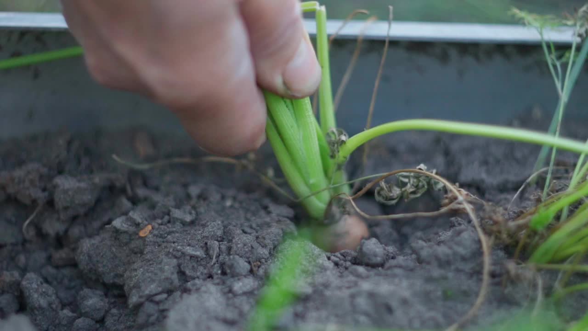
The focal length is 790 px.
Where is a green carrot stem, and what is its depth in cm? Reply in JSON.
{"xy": [325, 74], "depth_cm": 26.9}
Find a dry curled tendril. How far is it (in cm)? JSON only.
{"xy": [406, 186], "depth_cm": 26.5}
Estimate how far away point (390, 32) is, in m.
0.311
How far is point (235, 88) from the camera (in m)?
0.216
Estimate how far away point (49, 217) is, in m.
0.284
